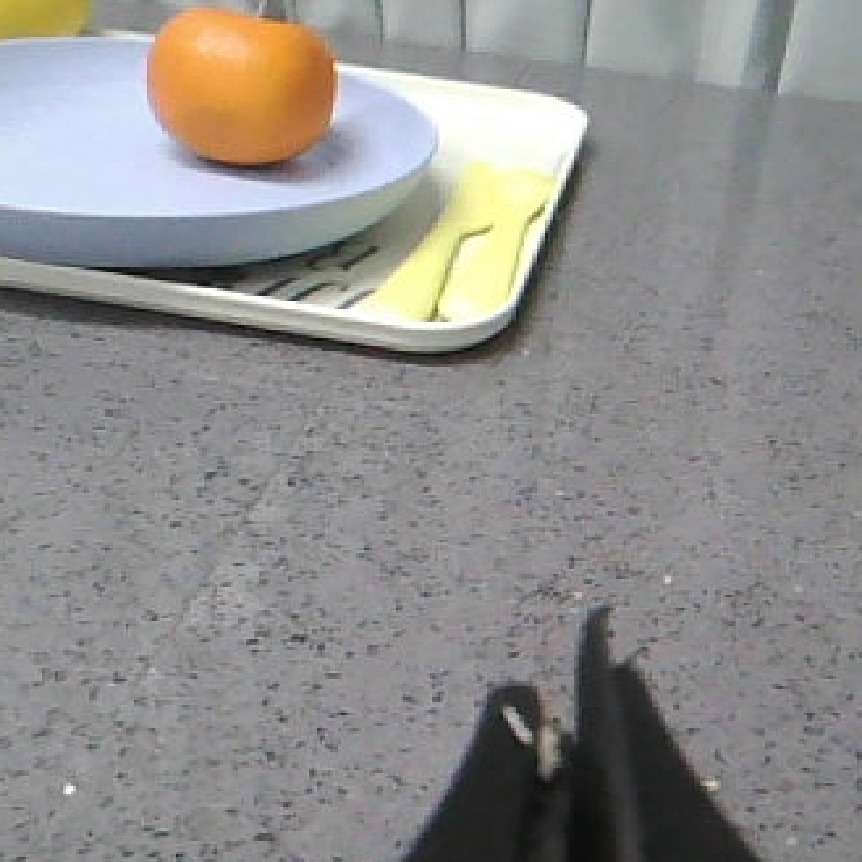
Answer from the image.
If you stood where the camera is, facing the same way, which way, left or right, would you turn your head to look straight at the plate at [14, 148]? left
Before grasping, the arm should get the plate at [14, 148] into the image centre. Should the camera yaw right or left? left
